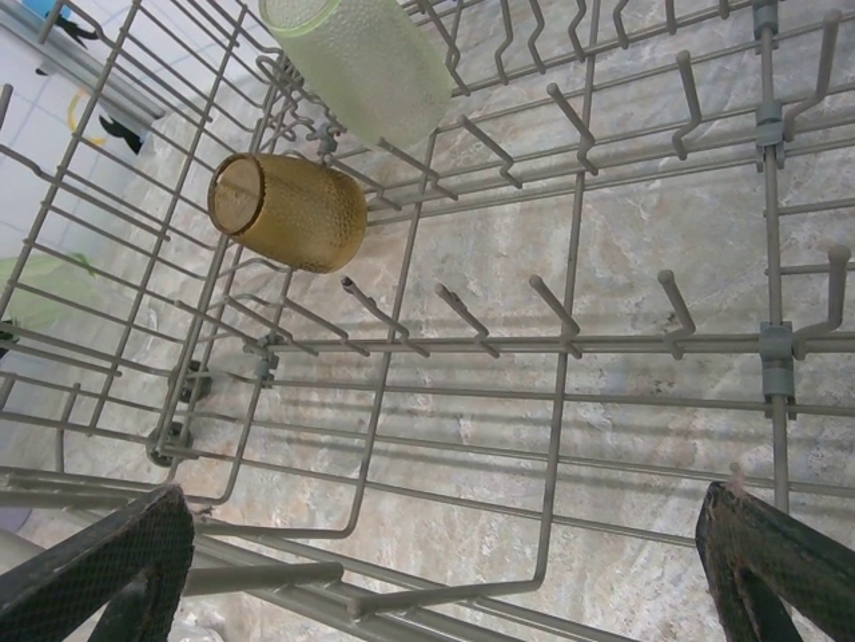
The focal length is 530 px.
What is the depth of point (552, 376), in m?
0.289
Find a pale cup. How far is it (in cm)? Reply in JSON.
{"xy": [360, 60], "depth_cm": 29.2}
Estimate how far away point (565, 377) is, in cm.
28.4
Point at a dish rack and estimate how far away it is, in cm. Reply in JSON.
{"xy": [576, 348], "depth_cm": 24.7}
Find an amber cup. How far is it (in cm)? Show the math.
Location: (287, 211)
Edge pixels: (212, 181), (364, 236)
Span in the image = sqrt((364 - 212)^2 + (236 - 181)^2) = 162 px
Actual span ≈ 9.8 cm
Depth = focal length * actual span / span in the image = 530 * 9.8 / 162 = 32.1 cm
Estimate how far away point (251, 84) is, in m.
0.629
